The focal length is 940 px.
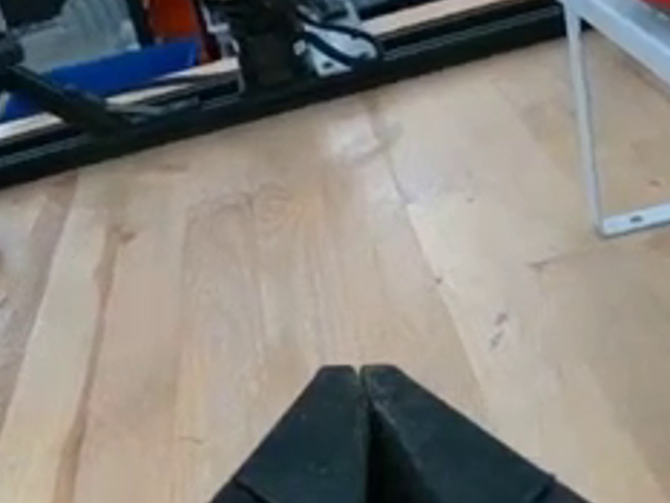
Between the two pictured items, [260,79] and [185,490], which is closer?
[185,490]

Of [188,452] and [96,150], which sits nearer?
[188,452]

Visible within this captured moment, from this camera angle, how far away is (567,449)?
1.213 feet

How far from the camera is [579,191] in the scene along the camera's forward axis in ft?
1.77

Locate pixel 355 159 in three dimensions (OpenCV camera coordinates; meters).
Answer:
(0.013, -0.064, 0.648)

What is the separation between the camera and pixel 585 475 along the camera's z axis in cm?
35.6

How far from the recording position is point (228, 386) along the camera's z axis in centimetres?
45.2

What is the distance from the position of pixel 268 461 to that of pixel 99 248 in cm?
56.2

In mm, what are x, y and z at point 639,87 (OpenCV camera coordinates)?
(204, -111, 642)

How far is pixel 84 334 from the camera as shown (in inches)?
20.72

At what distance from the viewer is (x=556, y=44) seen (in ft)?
2.46

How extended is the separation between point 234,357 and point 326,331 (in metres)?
0.05

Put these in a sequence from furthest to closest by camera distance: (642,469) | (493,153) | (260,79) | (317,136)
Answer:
(260,79) > (317,136) > (493,153) > (642,469)

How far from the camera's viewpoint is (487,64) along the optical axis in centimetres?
74.7

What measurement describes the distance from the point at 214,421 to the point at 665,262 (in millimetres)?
230

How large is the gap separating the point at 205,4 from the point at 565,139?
0.30m

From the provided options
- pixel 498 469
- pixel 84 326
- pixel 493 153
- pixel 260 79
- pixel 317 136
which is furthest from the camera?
pixel 260 79

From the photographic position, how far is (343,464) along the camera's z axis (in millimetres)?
78

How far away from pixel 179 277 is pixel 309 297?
95mm

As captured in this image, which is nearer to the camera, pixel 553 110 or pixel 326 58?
pixel 553 110

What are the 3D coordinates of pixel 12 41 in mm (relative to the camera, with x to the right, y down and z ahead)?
(-229, -149, 642)

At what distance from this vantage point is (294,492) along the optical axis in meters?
0.07

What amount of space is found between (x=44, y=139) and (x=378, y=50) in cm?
29.4
